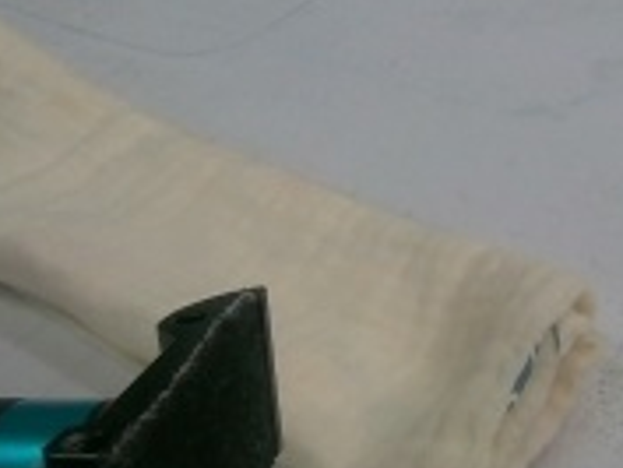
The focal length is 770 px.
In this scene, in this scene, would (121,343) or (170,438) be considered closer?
(170,438)

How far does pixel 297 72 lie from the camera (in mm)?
293

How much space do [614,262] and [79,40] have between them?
0.23 metres

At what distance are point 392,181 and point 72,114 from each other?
0.320 ft

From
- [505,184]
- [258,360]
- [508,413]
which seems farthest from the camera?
[505,184]

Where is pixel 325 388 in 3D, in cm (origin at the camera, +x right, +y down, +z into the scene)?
(0.3, 3.3, 16.2)

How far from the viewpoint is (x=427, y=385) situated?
0.528ft

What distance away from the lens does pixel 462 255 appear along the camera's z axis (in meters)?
0.18

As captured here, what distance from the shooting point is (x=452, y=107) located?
0.864 feet

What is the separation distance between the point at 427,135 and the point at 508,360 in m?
0.12

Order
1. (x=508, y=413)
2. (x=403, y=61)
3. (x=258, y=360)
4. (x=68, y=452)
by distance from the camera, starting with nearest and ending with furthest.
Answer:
(x=68, y=452) → (x=258, y=360) → (x=508, y=413) → (x=403, y=61)

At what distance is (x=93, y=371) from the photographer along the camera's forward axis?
0.651 ft

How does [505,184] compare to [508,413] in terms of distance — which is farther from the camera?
[505,184]

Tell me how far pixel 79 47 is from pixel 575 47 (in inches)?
7.54

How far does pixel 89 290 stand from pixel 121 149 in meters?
0.07

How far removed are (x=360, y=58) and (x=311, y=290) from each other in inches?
5.36

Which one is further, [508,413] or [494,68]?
[494,68]

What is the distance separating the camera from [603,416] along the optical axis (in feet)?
0.53

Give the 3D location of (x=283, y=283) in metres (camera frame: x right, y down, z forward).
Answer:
(-0.006, 0.012, 0.189)

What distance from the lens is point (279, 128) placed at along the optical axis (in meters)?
0.27

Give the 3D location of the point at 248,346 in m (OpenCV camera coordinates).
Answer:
(-0.007, 0.014, 0.096)

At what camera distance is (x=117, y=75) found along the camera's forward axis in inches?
12.11

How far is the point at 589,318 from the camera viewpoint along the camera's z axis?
0.16 meters
